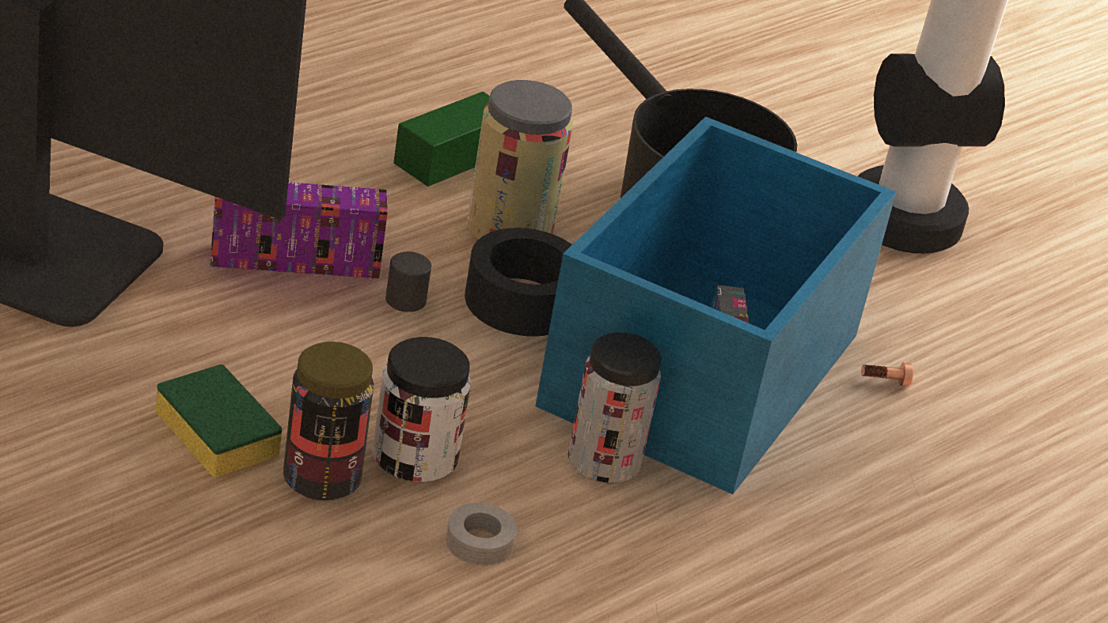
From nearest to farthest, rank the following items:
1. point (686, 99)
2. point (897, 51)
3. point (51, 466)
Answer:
point (51, 466), point (686, 99), point (897, 51)

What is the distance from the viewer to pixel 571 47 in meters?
2.684

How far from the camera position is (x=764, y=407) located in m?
2.050

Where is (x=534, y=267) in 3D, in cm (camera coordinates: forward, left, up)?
(228.3, 1.9, 4.3)

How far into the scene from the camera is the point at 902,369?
7.329ft

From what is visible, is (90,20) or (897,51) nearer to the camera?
(90,20)

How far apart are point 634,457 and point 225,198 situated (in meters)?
0.428

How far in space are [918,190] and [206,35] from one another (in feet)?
2.627

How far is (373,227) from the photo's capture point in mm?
2220

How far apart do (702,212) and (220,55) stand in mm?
538

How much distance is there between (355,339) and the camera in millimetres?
2173

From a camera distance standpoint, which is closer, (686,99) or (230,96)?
(230,96)

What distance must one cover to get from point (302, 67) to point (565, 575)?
827mm

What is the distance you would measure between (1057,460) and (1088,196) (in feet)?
1.630

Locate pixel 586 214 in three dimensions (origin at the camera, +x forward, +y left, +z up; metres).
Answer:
(2.404, -0.034, 0.099)

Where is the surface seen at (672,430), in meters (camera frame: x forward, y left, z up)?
(2.068, -0.104, -0.105)

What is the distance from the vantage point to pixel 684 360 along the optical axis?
2.025 meters

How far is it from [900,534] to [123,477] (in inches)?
26.55

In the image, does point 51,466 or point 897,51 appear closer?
point 51,466

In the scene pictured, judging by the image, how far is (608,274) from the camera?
202.1 centimetres

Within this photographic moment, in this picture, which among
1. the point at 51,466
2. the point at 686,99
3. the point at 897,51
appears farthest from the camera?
the point at 897,51

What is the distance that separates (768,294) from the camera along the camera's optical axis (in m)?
2.310

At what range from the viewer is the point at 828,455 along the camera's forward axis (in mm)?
2136
